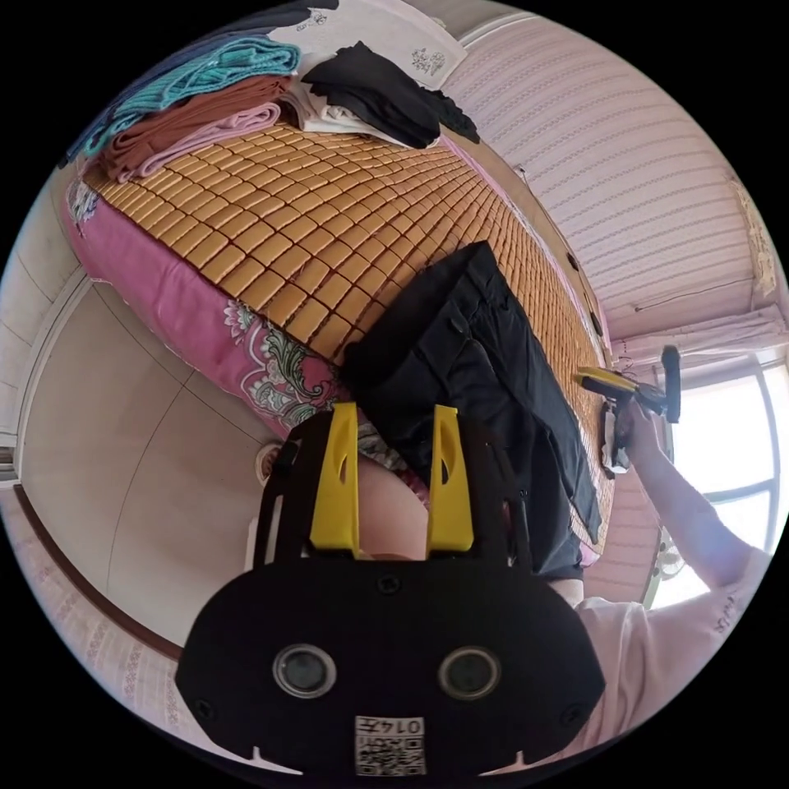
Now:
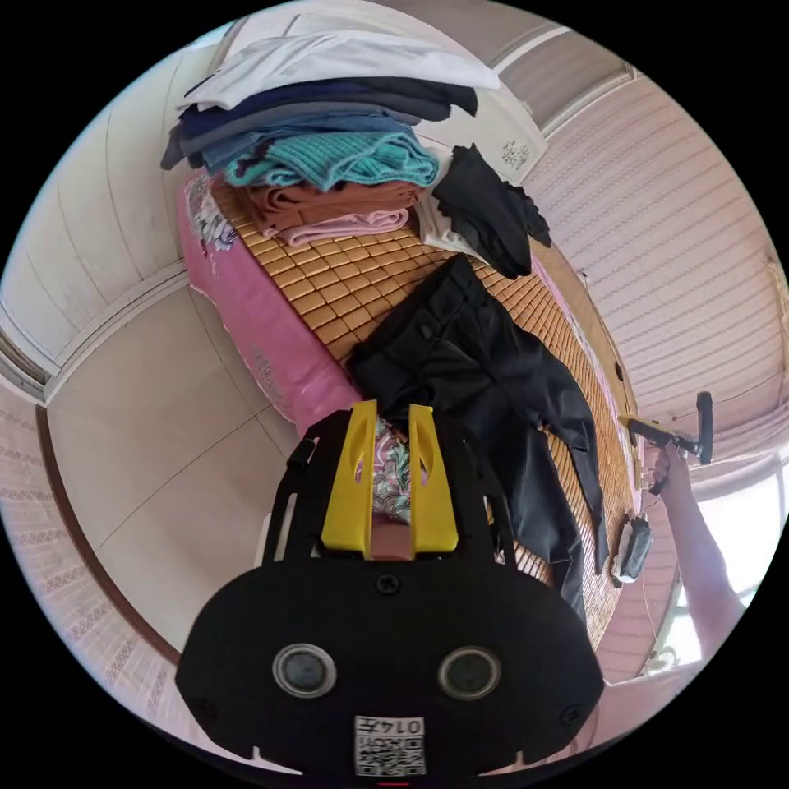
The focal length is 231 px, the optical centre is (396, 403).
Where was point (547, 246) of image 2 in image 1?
[475, 142]
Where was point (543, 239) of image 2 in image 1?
[469, 135]
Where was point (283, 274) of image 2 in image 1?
[135, 204]
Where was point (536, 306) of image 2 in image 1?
[462, 183]
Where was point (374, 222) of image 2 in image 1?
[238, 125]
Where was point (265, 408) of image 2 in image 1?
[192, 373]
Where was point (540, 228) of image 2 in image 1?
[464, 125]
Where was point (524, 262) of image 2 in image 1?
[430, 125]
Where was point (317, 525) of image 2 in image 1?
on the gripper
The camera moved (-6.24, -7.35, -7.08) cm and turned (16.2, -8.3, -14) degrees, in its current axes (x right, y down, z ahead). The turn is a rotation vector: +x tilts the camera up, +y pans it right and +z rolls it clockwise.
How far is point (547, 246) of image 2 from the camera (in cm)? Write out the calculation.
In image 1: (475, 142)
Lens distortion: too large to triangulate
Estimated depth ≈ 102.9 cm
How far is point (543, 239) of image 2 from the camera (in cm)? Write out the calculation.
In image 1: (469, 135)
Lens distortion: too large to triangulate
Estimated depth ≈ 99.5 cm
